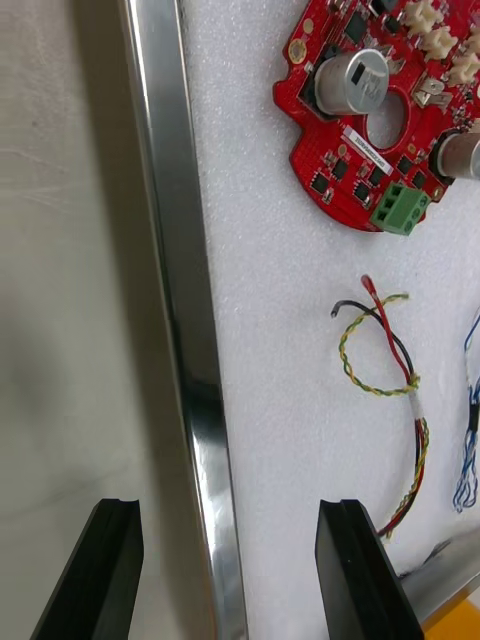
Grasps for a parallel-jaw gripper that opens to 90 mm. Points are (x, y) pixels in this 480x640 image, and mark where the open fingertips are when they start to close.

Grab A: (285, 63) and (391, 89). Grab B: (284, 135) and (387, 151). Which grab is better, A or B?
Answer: A

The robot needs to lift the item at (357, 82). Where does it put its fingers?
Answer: [[328, 17], [355, 154]]

